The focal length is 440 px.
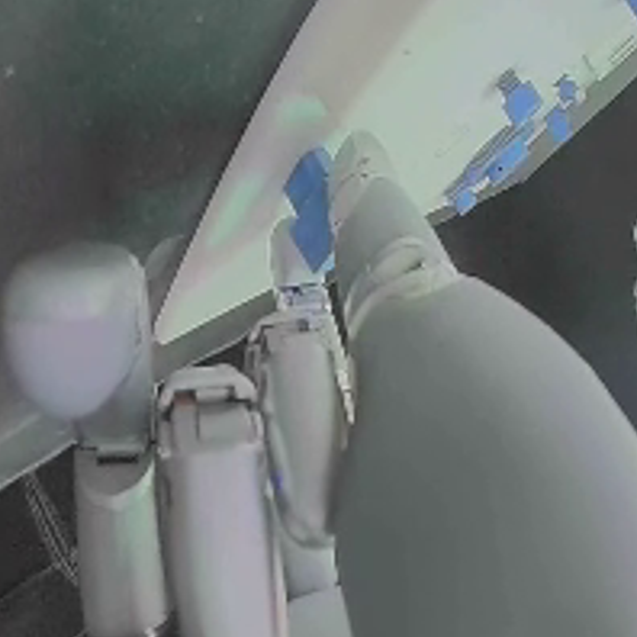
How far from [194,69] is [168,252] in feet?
0.20

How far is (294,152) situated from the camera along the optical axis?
119 millimetres

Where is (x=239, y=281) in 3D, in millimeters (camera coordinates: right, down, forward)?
(-34, -13, 187)

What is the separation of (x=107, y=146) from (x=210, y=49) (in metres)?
0.03

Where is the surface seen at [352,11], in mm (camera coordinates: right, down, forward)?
(5, -50, 80)

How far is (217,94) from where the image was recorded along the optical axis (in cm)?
9.1

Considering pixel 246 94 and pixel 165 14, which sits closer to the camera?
pixel 165 14

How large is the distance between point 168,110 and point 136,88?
0.01 meters

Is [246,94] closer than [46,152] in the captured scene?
No

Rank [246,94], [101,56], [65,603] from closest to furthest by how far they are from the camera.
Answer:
[101,56], [246,94], [65,603]

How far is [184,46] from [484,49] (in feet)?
0.26

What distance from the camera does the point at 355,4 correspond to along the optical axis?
80 mm

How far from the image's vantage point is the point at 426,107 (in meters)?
0.12

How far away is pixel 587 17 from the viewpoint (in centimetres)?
12.8

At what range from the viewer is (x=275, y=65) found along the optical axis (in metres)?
0.10

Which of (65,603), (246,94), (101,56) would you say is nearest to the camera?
(101,56)

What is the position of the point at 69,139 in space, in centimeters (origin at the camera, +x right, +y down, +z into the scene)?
(-4.8, -2.6, 7.4)

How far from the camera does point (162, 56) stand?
73 mm

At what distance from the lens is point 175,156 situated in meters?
0.10

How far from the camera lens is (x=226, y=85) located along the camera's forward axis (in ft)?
0.30

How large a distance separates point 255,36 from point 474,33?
2.08 inches

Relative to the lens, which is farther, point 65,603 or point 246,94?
point 65,603

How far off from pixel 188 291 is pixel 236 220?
1.43 inches
